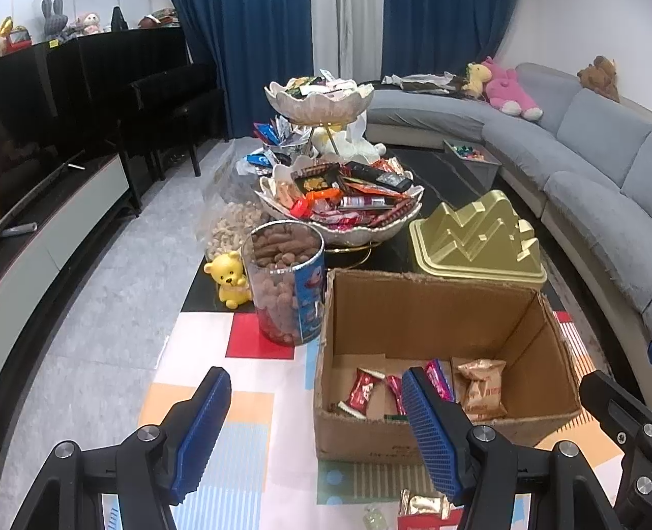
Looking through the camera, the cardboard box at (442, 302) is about 31.0 cm away.
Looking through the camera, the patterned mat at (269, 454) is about 29.9 cm away.
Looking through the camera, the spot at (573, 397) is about 19.2 cm away.
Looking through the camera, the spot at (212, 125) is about 214.9 cm away.
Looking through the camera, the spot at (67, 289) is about 103.4 cm away.
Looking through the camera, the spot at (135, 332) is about 92.1 cm away.
